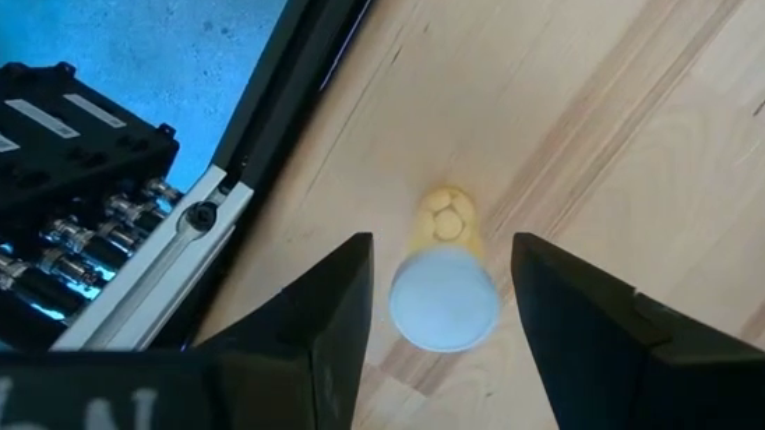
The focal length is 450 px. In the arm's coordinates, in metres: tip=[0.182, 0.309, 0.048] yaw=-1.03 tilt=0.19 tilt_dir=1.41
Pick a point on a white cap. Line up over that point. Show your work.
White cap: pixel (443, 296)
Going straight down, the gripper lands at: (447, 255)
Error right in the picture ≈ 0.000 m
Error up in the picture ≈ -0.008 m
Picture right, in the arm's axes = (cos(yaw), sin(yaw)) = (cos(-1.03), sin(-1.03)) = (0.515, -0.857)
Picture up, in the arm's axes = (-sin(yaw), cos(yaw)) = (0.857, 0.515)
Move = error right * picture right + error up * picture up = 0.000 * (0.515, -0.857) + (-0.008) * (0.857, 0.515) = (-0.007, -0.004) m
Target = tip + move = (0.182, 0.309) + (-0.007, -0.004) = (0.175, 0.305) m
Distance to move = sqrt((-0.007)^2 + (-0.004)^2) = 0.008 m
Lined up already (within 0.02 m)? 0.008 < 0.02, so yes
